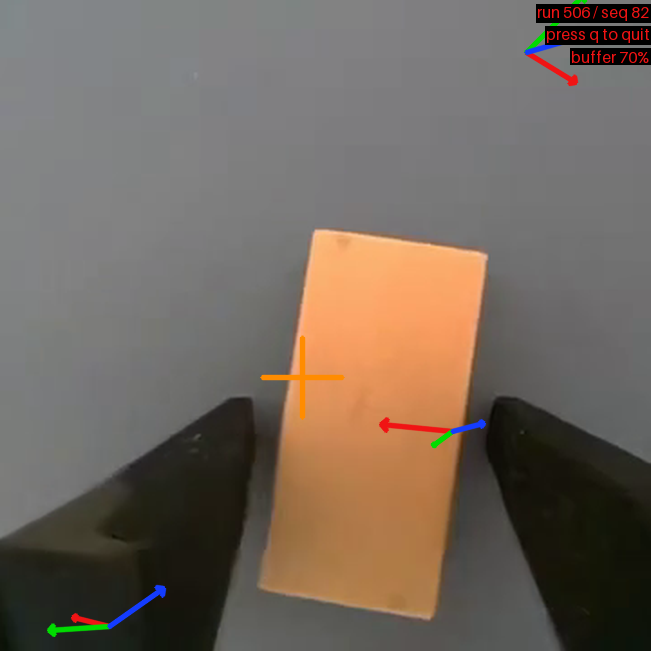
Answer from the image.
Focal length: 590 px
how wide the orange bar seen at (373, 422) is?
Looks like 2.7 cm.
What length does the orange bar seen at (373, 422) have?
5.6 cm, roughly.
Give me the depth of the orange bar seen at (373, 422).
Its depth is about 9.0 cm.
